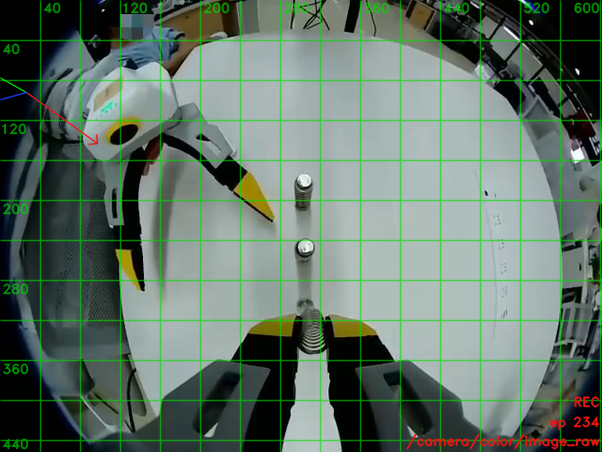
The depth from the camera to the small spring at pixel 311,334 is 101 mm.
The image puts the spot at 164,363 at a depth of 159 mm.
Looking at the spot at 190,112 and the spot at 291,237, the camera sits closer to the spot at 190,112.
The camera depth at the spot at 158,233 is 194 mm.
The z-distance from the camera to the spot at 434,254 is 210 mm.
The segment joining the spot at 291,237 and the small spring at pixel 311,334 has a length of 117 mm.
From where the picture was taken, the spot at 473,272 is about 209 mm away.
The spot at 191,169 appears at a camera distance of 214 mm.
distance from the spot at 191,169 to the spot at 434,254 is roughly 323 mm
